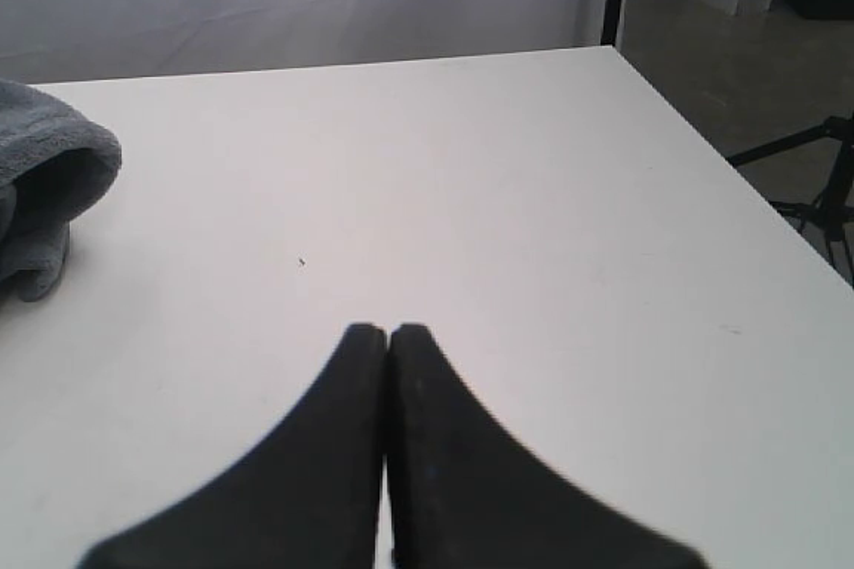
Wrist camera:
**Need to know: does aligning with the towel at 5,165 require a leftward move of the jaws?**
Yes.

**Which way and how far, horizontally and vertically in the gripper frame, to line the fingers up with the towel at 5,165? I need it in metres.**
left: 0.173, down: 0.027

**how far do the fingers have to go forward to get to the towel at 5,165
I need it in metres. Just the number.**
0.231

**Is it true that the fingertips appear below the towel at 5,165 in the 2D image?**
Yes.

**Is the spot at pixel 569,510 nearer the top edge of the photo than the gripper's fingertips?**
No.

